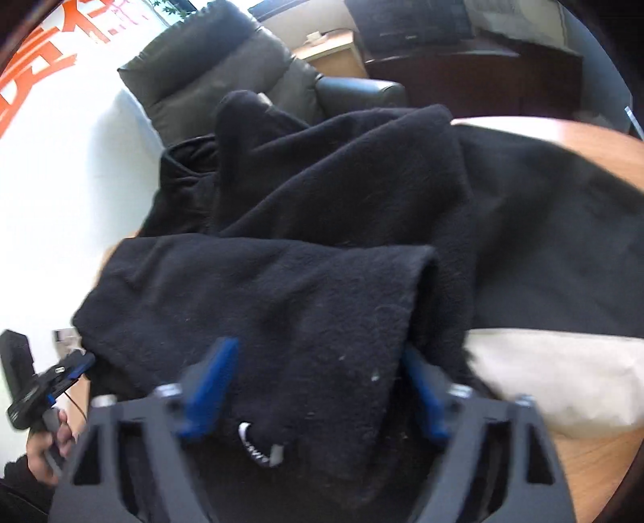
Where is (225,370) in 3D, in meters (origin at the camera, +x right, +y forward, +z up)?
(-0.034, 0.085, -0.038)

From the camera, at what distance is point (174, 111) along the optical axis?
1.988ft

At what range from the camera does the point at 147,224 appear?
28.8 cm

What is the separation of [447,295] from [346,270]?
0.155 feet

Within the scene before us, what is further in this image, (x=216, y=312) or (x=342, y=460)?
(x=216, y=312)

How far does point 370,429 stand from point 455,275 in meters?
0.074

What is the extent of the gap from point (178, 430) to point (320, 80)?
3.051 ft

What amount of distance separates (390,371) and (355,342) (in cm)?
1.5

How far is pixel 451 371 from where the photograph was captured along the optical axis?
0.085 meters

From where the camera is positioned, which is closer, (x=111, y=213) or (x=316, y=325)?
(x=316, y=325)

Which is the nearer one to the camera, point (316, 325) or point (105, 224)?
point (316, 325)

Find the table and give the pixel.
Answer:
[595, 450]

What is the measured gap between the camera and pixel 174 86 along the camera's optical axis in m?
0.553

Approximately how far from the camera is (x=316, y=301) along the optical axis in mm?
99

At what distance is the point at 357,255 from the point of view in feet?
0.338

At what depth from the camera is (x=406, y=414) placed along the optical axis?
77 millimetres

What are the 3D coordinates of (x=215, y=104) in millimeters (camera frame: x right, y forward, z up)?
(-315, 619, 539)

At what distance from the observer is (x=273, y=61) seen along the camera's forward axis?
0.588 metres
